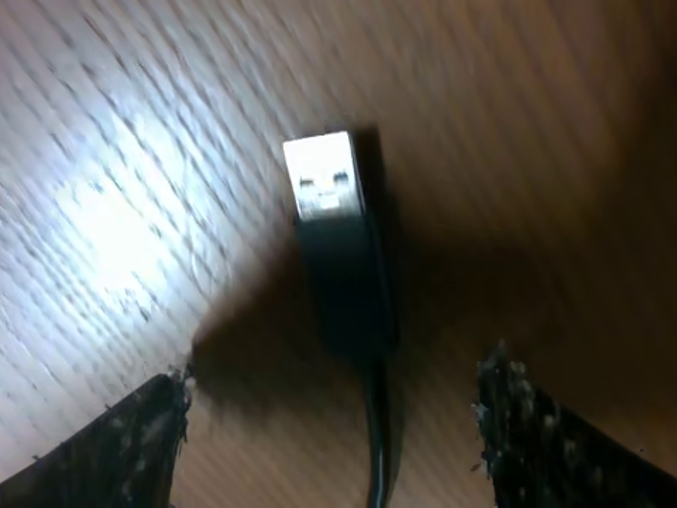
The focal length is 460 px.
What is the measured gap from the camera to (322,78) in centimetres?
7.7

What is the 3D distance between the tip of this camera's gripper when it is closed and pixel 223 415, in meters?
0.027

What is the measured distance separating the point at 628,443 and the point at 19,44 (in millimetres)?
145

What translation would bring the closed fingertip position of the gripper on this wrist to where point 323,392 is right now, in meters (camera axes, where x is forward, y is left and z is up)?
(0.008, -0.001, 0.003)

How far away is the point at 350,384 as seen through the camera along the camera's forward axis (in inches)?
3.97

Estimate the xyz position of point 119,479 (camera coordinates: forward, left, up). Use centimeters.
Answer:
(6.9, 3.4, -3.5)

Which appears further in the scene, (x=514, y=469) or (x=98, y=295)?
(x=98, y=295)

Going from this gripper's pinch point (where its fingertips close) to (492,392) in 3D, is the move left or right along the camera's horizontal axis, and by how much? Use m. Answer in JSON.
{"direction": "right", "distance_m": 0.034}

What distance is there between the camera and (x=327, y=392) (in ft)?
0.336

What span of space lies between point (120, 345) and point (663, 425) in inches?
4.70

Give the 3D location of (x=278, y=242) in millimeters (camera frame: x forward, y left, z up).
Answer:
(89, 12, 2)

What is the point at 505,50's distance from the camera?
2.89 inches

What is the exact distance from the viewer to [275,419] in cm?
10.7

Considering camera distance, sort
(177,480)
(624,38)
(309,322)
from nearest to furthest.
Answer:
(624,38), (309,322), (177,480)

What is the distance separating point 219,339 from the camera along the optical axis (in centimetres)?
9.9

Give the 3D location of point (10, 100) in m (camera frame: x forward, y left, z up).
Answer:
(0.082, 0.061, 0.029)

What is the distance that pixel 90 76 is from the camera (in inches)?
3.13

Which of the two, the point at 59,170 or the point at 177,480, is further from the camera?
the point at 177,480

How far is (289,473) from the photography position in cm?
11.3

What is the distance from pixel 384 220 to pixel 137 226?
0.049 meters

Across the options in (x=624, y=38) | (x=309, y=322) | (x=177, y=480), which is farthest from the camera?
(x=177, y=480)

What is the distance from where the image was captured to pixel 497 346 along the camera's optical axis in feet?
0.310

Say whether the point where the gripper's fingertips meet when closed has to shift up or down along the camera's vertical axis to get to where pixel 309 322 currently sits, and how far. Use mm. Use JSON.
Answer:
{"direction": "up", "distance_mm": 20}

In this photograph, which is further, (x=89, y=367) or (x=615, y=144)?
(x=89, y=367)

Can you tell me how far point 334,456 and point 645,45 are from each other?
0.332ft

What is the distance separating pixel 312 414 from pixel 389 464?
0.023m

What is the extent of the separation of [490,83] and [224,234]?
0.179ft
